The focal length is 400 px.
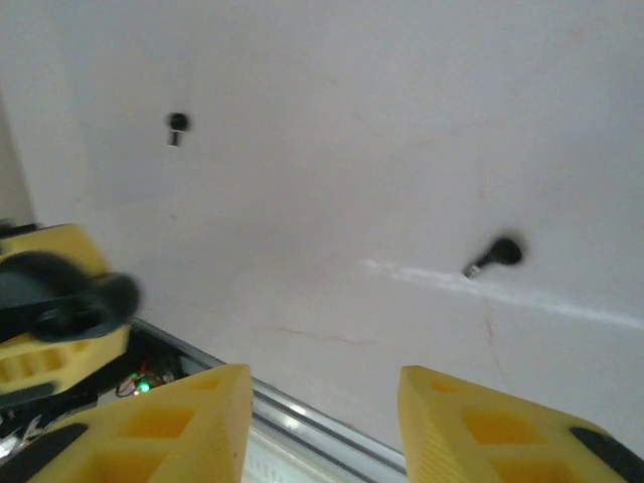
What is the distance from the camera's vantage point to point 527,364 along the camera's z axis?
0.210 m

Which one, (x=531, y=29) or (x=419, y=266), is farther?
(x=419, y=266)

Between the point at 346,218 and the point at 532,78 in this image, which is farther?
the point at 346,218

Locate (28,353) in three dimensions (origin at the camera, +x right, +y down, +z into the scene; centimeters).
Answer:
(-12.4, 4.8, 16.7)

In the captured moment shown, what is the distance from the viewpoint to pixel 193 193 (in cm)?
34.5

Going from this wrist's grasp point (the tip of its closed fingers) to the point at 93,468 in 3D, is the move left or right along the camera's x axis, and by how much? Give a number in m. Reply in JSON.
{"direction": "left", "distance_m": 0.034}

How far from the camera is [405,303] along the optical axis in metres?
0.246

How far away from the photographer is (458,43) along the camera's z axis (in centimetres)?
18.5

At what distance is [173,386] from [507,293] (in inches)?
7.10

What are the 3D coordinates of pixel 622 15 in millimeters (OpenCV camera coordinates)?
(115, -86, 149)

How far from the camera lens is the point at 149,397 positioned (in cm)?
7.2

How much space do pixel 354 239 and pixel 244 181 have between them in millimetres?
103

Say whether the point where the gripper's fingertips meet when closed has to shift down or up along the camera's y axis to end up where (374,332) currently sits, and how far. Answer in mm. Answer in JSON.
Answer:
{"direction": "down", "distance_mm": 28}

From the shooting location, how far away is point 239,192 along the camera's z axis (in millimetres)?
308

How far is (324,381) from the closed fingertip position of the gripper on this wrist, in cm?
23.3

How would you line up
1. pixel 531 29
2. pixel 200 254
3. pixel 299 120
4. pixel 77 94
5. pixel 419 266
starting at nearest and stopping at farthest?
pixel 531 29 → pixel 419 266 → pixel 299 120 → pixel 200 254 → pixel 77 94

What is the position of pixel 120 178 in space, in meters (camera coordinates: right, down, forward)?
(-0.211, -0.066, 0.415)

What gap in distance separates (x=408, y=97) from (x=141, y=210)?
0.309 m

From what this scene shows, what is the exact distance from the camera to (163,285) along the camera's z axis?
1.398 ft

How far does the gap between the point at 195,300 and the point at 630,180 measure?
1.161ft

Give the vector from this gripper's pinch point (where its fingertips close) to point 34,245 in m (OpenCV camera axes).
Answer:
(-0.121, -0.032, 0.070)

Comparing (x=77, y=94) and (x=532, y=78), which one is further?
(x=77, y=94)

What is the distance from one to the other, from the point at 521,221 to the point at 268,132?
17.0 centimetres

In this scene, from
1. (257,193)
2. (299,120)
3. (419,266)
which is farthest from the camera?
(257,193)

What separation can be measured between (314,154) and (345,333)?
0.128 m

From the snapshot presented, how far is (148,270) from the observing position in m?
0.437

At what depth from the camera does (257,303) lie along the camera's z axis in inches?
13.21
